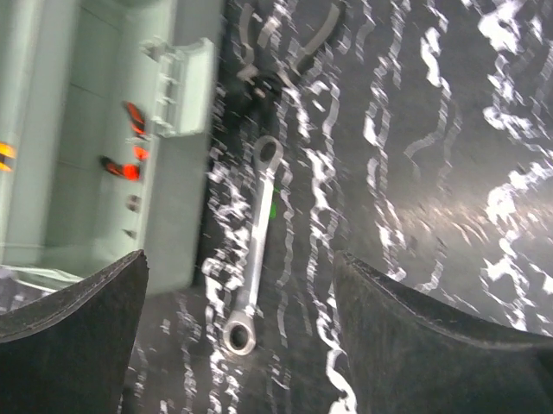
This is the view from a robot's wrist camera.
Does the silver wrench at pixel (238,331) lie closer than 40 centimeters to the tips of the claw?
Yes
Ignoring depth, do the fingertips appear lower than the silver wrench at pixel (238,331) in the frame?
No
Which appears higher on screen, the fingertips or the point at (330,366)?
The fingertips
